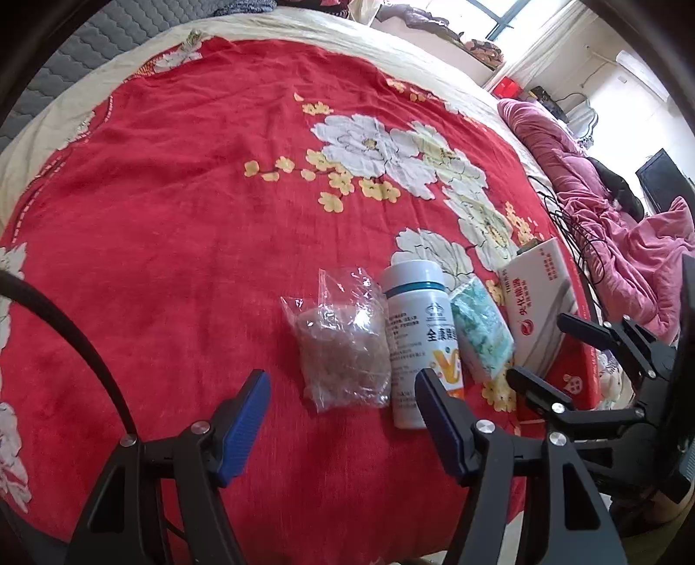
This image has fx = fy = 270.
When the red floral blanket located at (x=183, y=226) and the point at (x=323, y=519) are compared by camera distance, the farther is the red floral blanket located at (x=183, y=226).
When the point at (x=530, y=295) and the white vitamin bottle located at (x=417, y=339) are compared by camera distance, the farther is the point at (x=530, y=295).
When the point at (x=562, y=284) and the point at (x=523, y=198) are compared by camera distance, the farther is the point at (x=523, y=198).
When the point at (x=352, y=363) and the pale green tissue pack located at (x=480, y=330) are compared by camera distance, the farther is the pale green tissue pack located at (x=480, y=330).
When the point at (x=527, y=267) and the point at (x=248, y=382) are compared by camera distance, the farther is the point at (x=527, y=267).
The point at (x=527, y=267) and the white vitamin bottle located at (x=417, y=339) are 0.18 metres apart.
